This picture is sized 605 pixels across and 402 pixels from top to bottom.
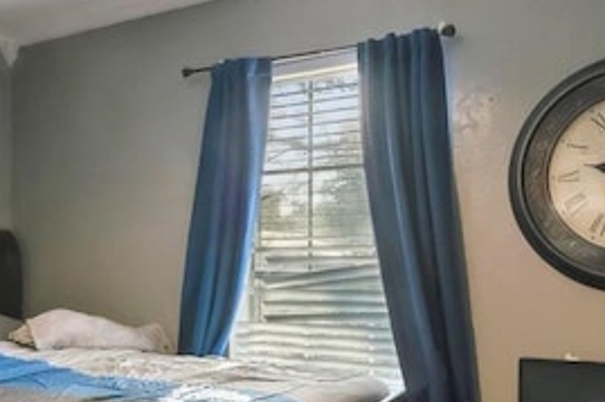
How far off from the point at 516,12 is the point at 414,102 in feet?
1.46

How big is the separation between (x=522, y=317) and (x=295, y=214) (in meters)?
1.04

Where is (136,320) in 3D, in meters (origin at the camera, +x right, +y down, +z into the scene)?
(-0.81, 0.58, 3.43)

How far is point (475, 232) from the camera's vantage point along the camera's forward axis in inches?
106

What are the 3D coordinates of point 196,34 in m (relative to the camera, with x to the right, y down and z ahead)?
(-0.50, -0.75, 3.41)

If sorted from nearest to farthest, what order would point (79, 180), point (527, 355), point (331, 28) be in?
point (527, 355) < point (331, 28) < point (79, 180)

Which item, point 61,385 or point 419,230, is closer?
point 61,385

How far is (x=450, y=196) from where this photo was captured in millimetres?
2707

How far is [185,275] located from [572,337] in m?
1.59

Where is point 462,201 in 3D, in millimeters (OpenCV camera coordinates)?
(571, 10, 2727)

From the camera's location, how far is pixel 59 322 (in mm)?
3083

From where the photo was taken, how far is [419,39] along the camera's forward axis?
2.80 m

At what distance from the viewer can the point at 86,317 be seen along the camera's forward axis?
3.18 m

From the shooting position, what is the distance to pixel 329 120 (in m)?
3.12

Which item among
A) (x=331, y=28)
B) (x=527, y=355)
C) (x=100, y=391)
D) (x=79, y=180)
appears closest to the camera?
(x=100, y=391)

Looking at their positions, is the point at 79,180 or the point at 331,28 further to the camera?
the point at 79,180

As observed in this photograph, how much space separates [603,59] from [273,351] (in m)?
1.69

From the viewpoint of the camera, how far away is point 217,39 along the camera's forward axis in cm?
335

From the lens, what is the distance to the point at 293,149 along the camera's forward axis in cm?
319

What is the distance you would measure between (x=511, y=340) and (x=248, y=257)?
1.13 m

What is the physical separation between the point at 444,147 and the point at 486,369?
0.82 metres

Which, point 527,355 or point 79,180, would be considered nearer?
point 527,355

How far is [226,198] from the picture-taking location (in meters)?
3.14
